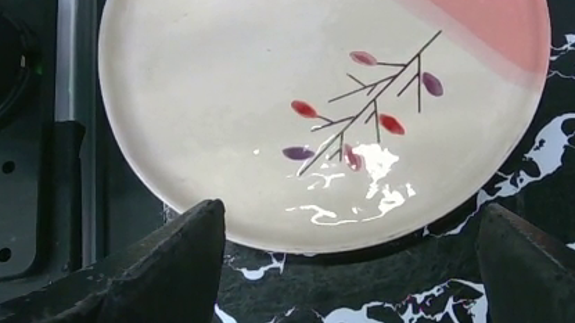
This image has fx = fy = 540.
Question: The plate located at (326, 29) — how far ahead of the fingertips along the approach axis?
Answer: 5.0 inches.

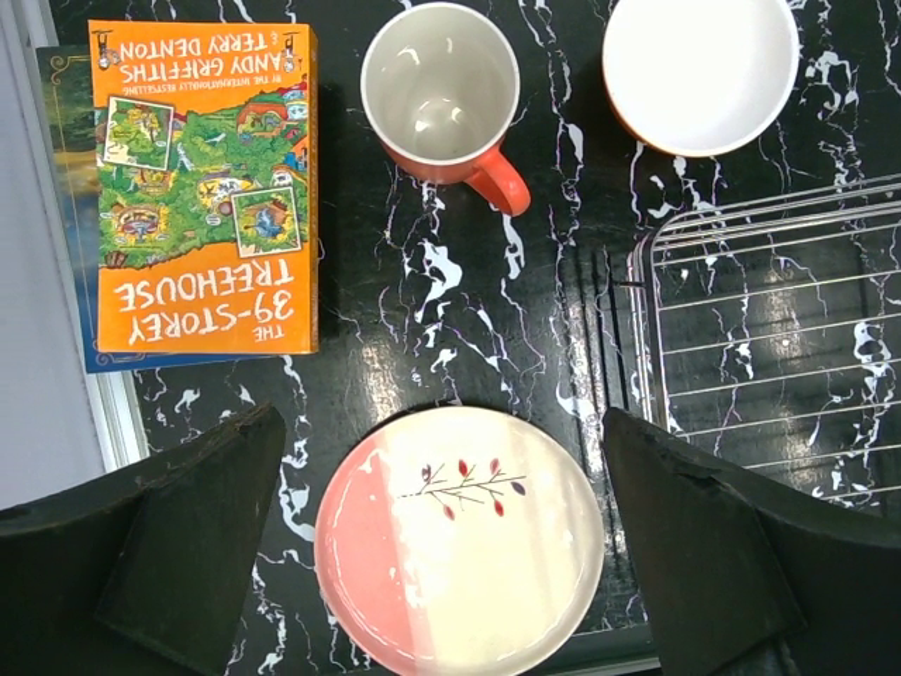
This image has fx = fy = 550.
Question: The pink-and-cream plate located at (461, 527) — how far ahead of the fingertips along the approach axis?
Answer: 3.0 inches.

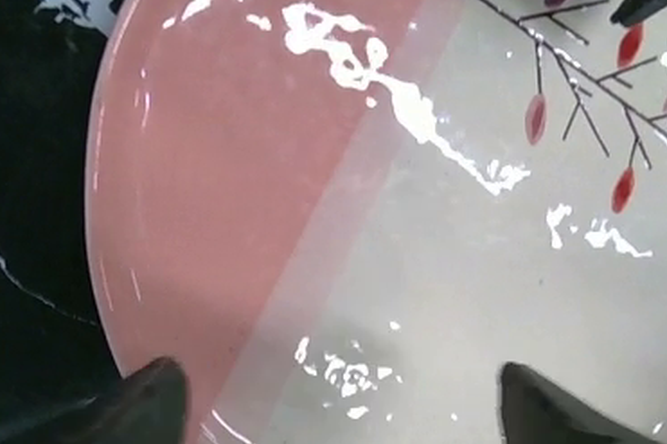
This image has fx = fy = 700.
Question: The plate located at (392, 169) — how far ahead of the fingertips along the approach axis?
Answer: 2.2 inches.

